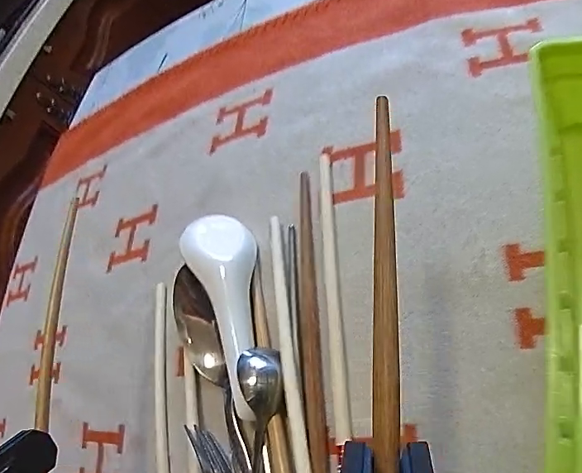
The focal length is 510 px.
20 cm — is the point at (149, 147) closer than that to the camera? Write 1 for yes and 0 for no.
0
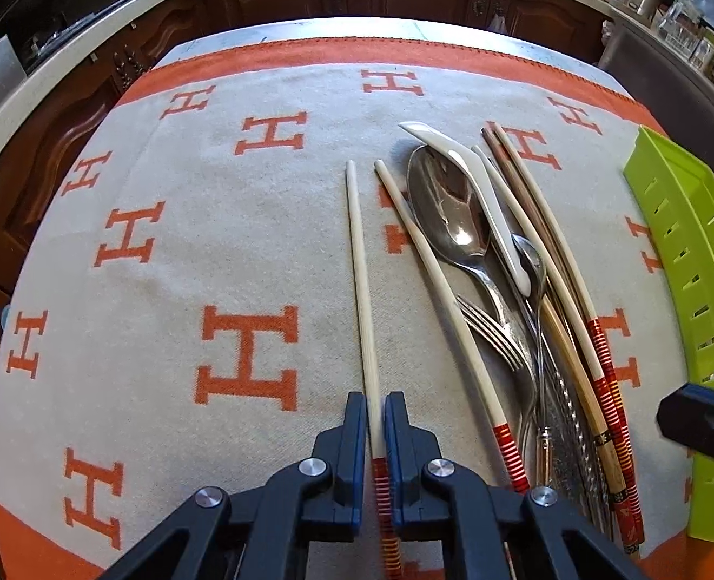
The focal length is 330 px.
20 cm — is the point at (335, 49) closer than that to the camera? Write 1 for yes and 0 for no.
0
